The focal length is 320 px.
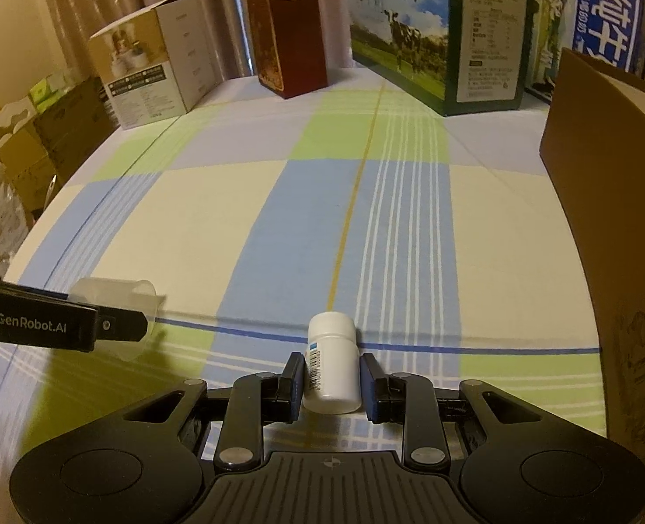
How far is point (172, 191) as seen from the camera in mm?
290

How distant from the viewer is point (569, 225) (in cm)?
20.4

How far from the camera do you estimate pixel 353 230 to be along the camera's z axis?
8.82 inches

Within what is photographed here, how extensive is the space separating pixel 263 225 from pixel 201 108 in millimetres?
302

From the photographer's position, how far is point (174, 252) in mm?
235

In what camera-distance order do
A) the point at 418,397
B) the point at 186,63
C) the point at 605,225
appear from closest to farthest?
the point at 418,397 → the point at 605,225 → the point at 186,63

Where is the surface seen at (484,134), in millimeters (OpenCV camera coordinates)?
(165, -134, 291)

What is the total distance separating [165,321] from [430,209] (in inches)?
7.88

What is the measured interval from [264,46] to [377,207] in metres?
0.30

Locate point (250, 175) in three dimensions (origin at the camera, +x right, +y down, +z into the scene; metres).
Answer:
(-0.065, -0.079, 0.284)

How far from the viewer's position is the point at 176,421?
0.07 meters

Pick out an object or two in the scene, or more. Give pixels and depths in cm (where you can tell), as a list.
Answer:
- green cow-print milk carton [442, 46]: 26.2 cm
- checked tablecloth [311, 199]: 25.0 cm
- small white pill bottle [332, 365]: 12.7 cm
- brown cardboard box [617, 199]
- dark red box [295, 46]: 34.1 cm
- white carton [158, 77]: 36.7 cm

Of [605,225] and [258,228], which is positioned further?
[258,228]

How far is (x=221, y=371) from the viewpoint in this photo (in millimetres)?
170

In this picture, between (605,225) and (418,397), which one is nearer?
(418,397)

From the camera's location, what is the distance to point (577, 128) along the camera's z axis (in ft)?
0.59

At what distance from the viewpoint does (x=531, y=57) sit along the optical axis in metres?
0.33

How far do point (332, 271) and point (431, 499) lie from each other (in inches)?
6.49
